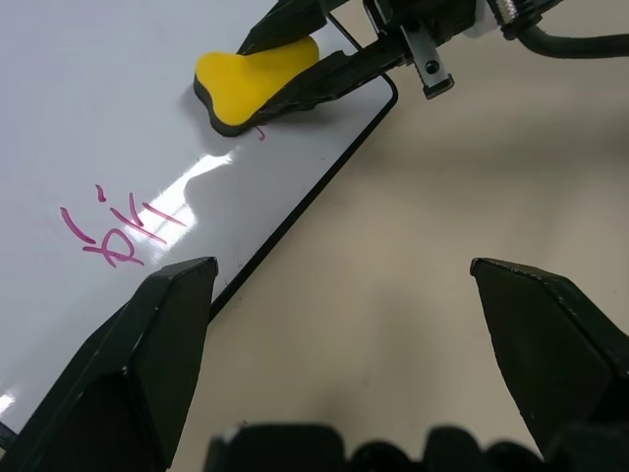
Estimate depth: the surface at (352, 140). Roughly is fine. Its depth is about 23 centimetres.
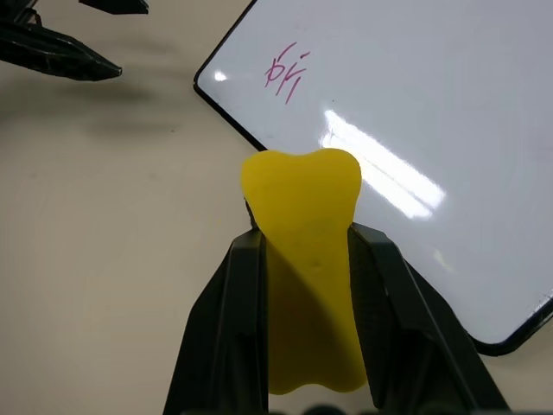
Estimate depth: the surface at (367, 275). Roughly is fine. Its depth is about 8 centimetres.
